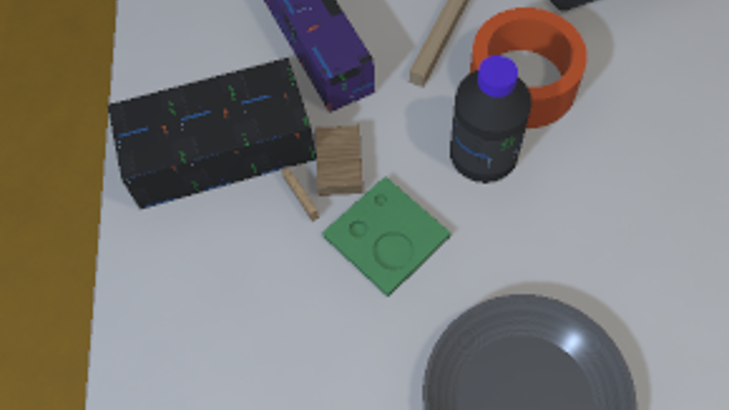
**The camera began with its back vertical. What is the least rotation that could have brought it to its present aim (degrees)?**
63

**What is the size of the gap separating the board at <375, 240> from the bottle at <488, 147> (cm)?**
5.1

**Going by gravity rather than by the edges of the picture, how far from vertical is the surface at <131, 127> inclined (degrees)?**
90

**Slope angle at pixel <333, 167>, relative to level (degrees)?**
0

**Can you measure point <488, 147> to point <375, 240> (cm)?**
12.2

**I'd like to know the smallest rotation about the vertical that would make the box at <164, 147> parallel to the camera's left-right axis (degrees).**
17

